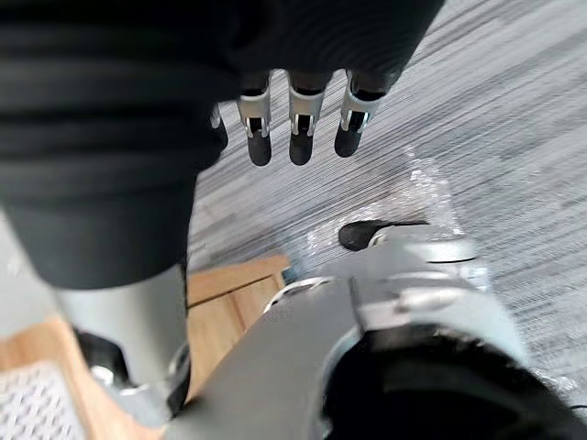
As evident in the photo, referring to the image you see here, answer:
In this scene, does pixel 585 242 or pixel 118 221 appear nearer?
pixel 118 221

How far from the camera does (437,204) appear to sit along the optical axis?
0.560 metres

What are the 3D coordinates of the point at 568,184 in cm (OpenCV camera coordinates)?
(51.5, -8.4, 49.7)

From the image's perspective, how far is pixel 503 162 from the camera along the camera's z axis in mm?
531

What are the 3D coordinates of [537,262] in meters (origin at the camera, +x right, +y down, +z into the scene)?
(0.464, 0.059, 0.508)

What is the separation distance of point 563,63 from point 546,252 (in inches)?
14.19

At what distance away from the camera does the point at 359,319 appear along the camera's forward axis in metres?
0.117

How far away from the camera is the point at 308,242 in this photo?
635 mm

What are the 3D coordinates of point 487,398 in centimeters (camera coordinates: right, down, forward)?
(6.6, 5.5, 9.0)

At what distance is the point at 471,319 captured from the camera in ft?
0.403

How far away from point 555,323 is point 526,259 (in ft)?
0.397

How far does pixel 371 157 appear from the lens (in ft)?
1.981

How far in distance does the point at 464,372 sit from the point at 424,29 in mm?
109

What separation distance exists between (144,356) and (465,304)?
0.136 m

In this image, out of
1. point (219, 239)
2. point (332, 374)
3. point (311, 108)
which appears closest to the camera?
point (332, 374)

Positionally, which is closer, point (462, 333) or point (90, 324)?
point (90, 324)

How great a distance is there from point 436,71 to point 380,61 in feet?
2.144

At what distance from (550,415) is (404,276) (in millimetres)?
85

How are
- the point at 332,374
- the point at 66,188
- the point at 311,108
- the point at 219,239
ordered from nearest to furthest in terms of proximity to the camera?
the point at 66,188, the point at 332,374, the point at 311,108, the point at 219,239

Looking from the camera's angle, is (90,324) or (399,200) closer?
(90,324)

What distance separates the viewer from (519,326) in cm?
51.4

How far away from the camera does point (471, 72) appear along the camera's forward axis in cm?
55.6

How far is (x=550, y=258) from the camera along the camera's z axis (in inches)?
19.73
